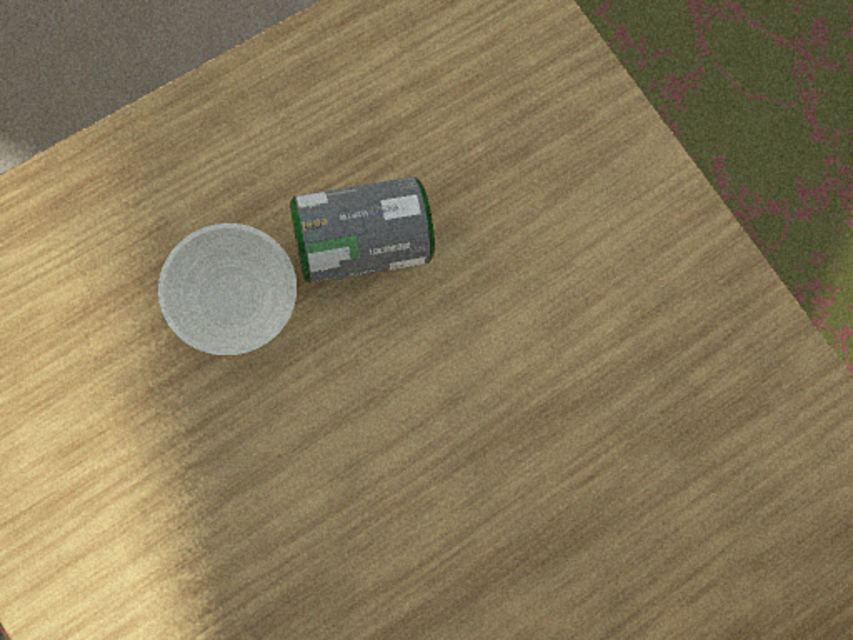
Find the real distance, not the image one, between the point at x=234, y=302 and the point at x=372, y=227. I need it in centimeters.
14.1
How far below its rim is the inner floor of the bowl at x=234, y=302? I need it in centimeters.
3.6
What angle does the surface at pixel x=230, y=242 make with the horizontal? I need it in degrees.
54
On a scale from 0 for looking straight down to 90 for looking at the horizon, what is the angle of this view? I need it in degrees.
14
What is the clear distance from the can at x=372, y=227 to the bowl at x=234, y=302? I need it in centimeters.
0.6
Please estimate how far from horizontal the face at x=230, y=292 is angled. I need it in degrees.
0
